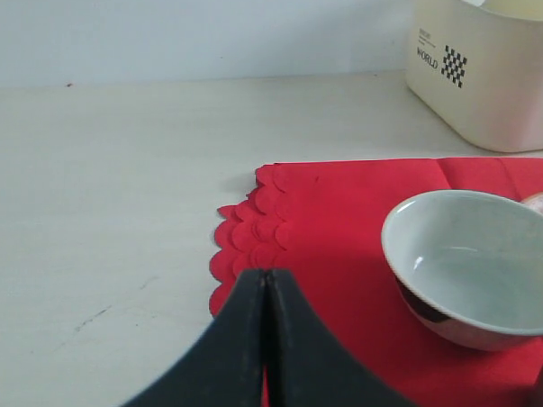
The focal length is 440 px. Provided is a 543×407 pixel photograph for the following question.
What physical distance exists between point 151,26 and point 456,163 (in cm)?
43.2

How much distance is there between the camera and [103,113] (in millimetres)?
576

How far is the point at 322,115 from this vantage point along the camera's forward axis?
562 millimetres

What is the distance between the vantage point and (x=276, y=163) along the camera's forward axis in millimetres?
456

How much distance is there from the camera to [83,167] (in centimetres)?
48.0

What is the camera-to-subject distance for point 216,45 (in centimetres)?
62.4

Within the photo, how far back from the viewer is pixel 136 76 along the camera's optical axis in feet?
2.117

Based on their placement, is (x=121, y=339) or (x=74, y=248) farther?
(x=74, y=248)

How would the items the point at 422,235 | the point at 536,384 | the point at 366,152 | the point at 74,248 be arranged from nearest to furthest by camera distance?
the point at 536,384
the point at 422,235
the point at 74,248
the point at 366,152

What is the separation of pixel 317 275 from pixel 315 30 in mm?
407

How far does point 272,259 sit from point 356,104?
0.304 metres

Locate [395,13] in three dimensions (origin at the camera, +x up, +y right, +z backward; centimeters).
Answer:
(26.5, 17.2, -61.2)

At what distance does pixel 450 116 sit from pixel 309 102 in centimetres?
17.7

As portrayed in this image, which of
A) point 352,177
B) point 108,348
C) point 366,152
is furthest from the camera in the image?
point 366,152

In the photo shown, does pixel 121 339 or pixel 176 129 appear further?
pixel 176 129

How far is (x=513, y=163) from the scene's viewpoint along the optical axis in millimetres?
441

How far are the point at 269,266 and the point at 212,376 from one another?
286mm

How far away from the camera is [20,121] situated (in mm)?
566

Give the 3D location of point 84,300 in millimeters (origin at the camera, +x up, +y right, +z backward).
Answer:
(-73, -141, -337)

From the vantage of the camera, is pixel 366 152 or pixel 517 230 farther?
pixel 366 152

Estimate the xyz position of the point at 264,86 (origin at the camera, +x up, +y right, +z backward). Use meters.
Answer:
(0.169, -0.010, -0.634)

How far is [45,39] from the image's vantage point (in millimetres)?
602

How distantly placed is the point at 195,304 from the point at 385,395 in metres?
0.279
